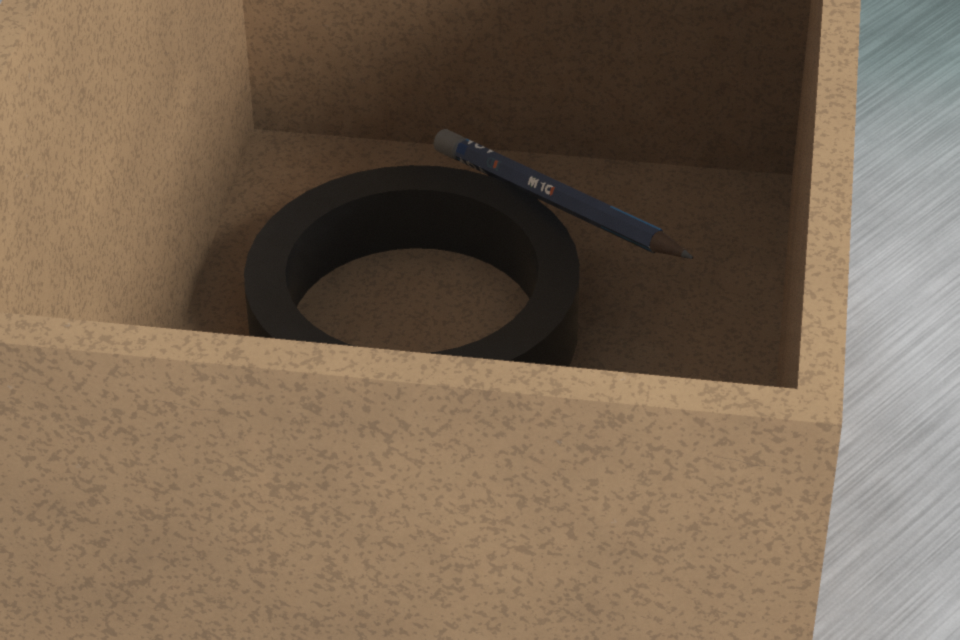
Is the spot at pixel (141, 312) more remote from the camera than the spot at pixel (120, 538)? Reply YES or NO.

YES

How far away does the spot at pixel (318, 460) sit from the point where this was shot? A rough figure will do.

~455 mm

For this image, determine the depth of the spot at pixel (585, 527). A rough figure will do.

~457 mm

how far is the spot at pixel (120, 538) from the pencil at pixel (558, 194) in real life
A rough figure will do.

~254 mm

